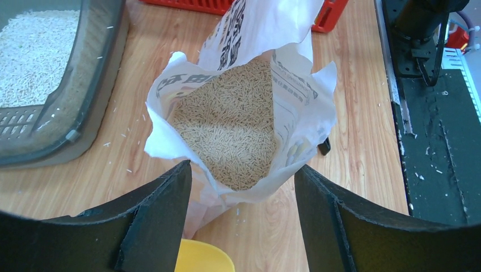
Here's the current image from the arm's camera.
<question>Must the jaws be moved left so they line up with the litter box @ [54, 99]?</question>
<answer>yes</answer>
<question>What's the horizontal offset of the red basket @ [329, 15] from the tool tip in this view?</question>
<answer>My estimate is 13.7 cm right.</answer>
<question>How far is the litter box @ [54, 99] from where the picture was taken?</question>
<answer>The camera is 28.3 cm from the litter box @ [54, 99].</answer>
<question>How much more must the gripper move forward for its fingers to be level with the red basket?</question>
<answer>32.1 cm from the fingertips.</answer>
